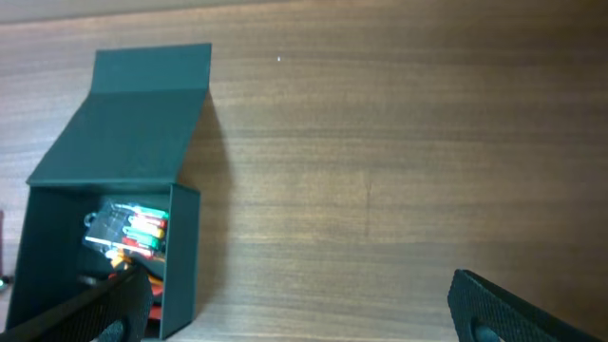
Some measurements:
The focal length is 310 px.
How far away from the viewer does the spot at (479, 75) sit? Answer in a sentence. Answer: The range from the camera to the spot at (479, 75) is 451 mm.
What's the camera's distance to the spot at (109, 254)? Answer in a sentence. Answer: Along the camera's viewing axis, the spot at (109, 254) is 423 mm out.
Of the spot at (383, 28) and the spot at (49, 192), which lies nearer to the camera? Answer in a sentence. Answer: For the spot at (383, 28) versus the spot at (49, 192), closer to the camera is the spot at (49, 192).
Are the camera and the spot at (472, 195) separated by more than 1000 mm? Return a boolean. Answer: false
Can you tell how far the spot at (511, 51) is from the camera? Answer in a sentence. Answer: In camera coordinates, the spot at (511, 51) has a depth of 455 mm.
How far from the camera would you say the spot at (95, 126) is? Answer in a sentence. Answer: Measured from the camera, the spot at (95, 126) is 446 mm away.
